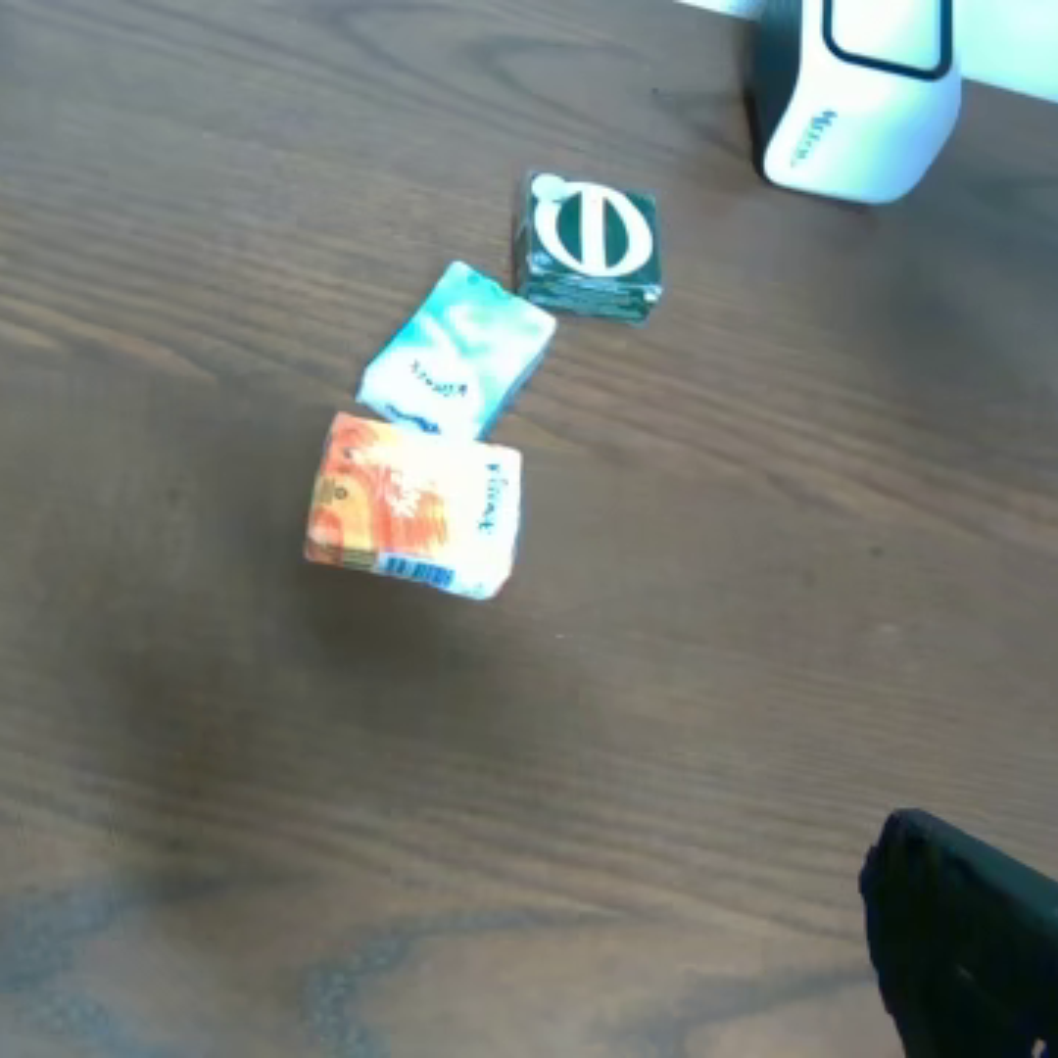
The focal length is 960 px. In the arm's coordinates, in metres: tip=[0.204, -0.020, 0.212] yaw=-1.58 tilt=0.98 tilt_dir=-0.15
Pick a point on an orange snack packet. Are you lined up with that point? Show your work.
Orange snack packet: at (412, 518)
Spot straight below the gripper: (242, 994)
Offset right in the image ≈ 0.046 m
Offset up in the image ≈ 0.153 m
Image right, in the arm's axes = (cos(yaw), sin(yaw)) = (cos(-1.58), sin(-1.58)) = (-0.009, -1.000)
Image up, in the arm's axes = (-sin(yaw), cos(yaw)) = (1.000, -0.009)
Move = offset right × image right + offset up × image up = 0.046 × (-0.009, -1.000) + 0.153 × (1.000, -0.009) = (0.153, -0.047) m
Target = tip + move = (0.204, -0.020) + (0.153, -0.047) = (0.357, -0.067) m
Length of the move = √(0.153² + (-0.047)²) = 0.160 m
Lined up (within 0.02 m)? 0.160 ≥ 0.02, so no
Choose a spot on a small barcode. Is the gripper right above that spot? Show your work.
Small barcode: at (433, 574)
Spot straight below the gripper: (242, 994)
Offset right in the image ≈ 0.056 m
Offset up in the image ≈ 0.138 m
Image right, in the arm's axes = (cos(yaw), sin(yaw)) = (cos(-1.58), sin(-1.58)) = (-0.009, -1.000)
Image up, in the arm's axes = (-sin(yaw), cos(yaw)) = (1.000, -0.009)
Move = offset right × image right + offset up × image up = 0.056 × (-0.009, -1.000) + 0.138 × (1.000, -0.009) = (0.137, -0.057) m
Target = tip + move = (0.204, -0.020) + (0.137, -0.057) = (0.341, -0.077) m
Length of the move = √(0.137² + (-0.057)²) = 0.148 m
Lined up (within 0.02 m)? 0.148 ≥ 0.02, so no
